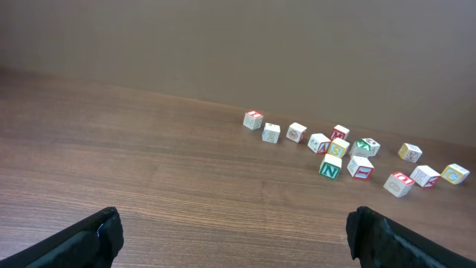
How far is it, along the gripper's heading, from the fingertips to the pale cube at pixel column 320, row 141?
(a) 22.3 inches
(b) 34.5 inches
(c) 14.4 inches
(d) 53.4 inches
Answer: (c) 14.4 inches
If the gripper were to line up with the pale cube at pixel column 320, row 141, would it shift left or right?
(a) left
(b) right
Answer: (b) right
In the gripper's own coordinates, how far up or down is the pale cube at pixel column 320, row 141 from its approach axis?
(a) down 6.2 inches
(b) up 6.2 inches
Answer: (a) down 6.2 inches
